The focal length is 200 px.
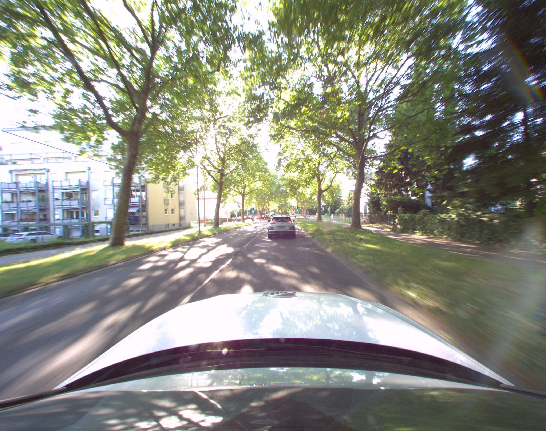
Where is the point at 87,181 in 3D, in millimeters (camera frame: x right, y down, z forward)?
(-27651, -4764, 29908)

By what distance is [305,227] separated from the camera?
21.5 m

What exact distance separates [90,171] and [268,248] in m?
34.7

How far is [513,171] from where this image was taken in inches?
319

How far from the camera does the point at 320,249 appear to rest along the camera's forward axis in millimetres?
8811

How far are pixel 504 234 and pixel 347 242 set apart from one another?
794 centimetres

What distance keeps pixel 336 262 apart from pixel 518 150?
8.10 m

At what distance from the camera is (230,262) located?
6.77m

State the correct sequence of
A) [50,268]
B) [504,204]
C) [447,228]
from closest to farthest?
[50,268] → [447,228] → [504,204]

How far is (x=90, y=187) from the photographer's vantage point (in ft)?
98.4

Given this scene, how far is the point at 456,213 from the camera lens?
41.7 feet

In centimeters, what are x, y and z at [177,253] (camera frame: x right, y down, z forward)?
(-419, 163, 858)

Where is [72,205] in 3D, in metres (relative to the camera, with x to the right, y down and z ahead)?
(-28.51, -1.24, 28.58)

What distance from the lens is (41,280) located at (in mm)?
4815

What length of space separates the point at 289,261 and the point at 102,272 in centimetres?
550

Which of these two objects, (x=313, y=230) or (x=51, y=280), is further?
(x=313, y=230)

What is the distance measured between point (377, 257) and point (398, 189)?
745 inches

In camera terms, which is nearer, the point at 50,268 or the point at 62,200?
the point at 50,268

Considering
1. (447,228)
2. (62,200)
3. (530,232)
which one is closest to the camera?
(530,232)

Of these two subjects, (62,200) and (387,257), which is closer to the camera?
(387,257)

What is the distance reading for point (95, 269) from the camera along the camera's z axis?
6.05 m

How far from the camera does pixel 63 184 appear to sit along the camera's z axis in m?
28.7

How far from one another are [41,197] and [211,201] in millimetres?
37413
